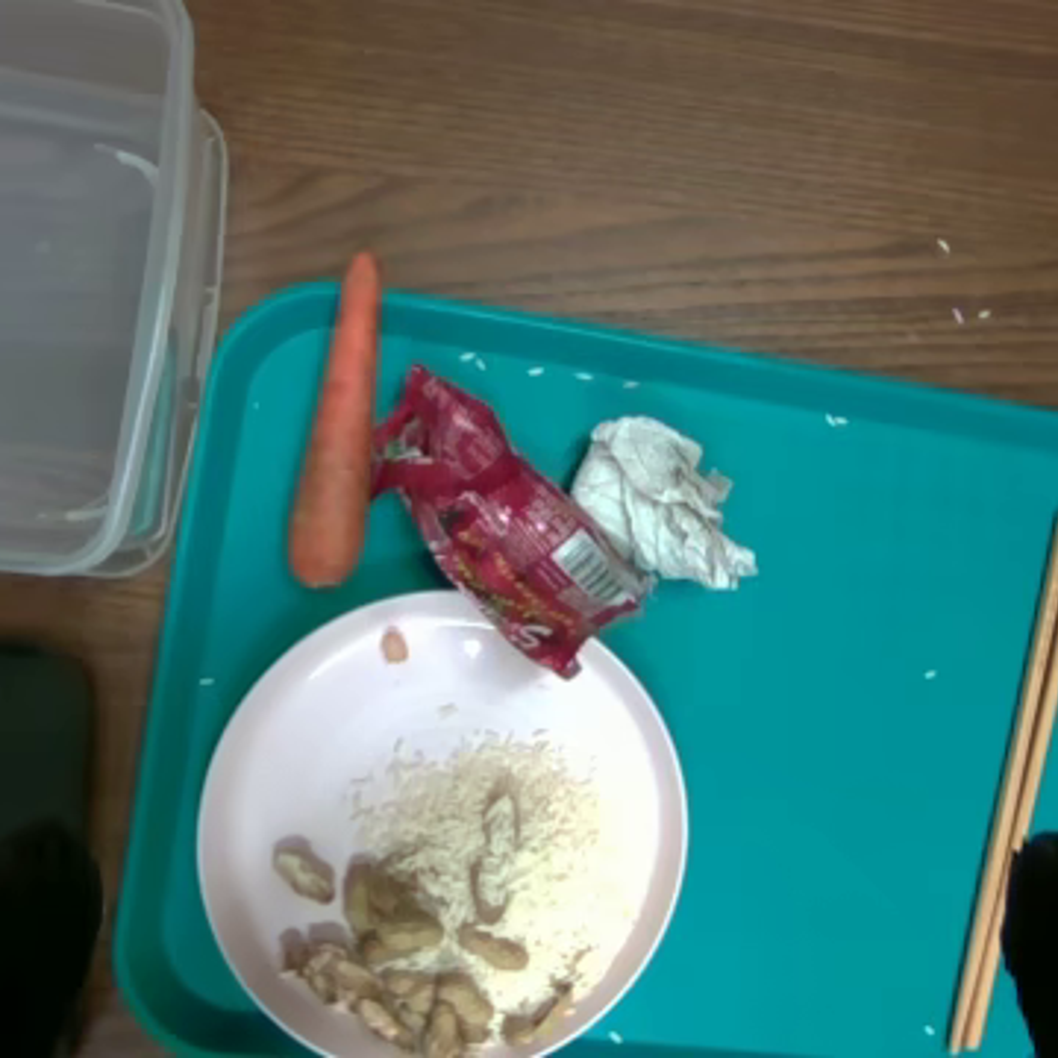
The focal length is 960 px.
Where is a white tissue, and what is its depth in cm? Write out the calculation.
Pixel: (648, 498)
Opposite edges: (598, 431), (736, 583)
Span in pixels = sqrt((736 - 598)^2 + (583 - 431)^2) = 205 px
Physical span: about 7.8 cm
Distance = focal length * physical span / span in pixels = 960 * 7.8 / 205 = 36.5 cm
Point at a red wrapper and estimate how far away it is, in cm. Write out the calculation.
Pixel: (524, 553)
Opposite edges: (395, 413), (595, 631)
Span in pixels = sqrt((595 - 395)^2 + (631 - 413)^2) = 296 px
Physical span: about 11.5 cm
Distance = focal length * physical span / span in pixels = 960 * 11.5 / 296 = 37.3 cm
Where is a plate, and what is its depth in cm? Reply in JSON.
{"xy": [348, 706], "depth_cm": 37.5}
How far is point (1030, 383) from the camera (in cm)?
43.4
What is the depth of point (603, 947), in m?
0.38
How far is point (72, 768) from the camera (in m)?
0.36
